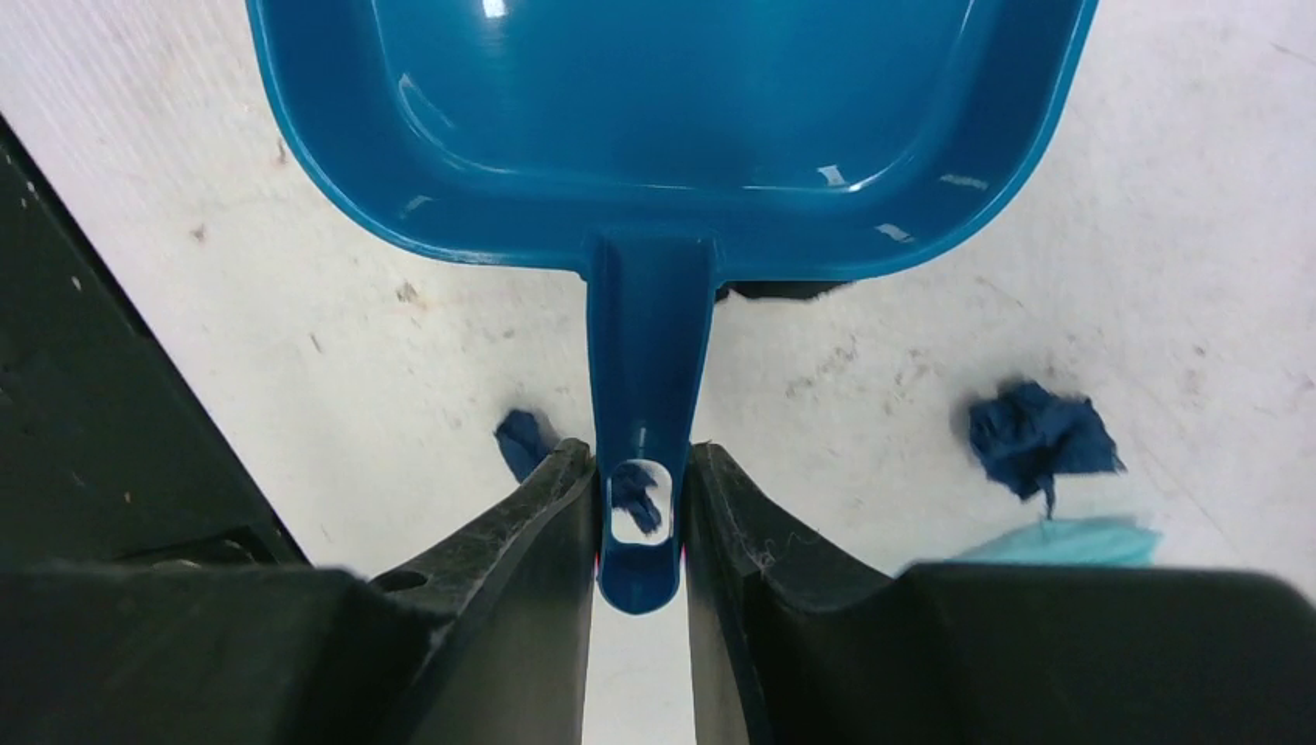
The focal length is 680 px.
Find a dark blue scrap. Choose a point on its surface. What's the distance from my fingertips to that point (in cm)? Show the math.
Where the fingertips would meet: at (639, 454), depth ≈ 14.9 cm
Dark blue scrap: at (1038, 438), depth ≈ 23.9 cm
Ahead = object depth − fingertip depth = 23.9 − 14.9 = 9.0 cm
Right of the fingertips ≈ 14.1 cm
Down from the fingertips ≈ 0.6 cm
Distance = √(ahead² + right² + down²) = √(9.0² + 14.1² + 0.6²) = 16.7 cm
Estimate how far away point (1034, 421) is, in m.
0.234
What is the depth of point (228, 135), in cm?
20.6
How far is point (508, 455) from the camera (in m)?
0.257
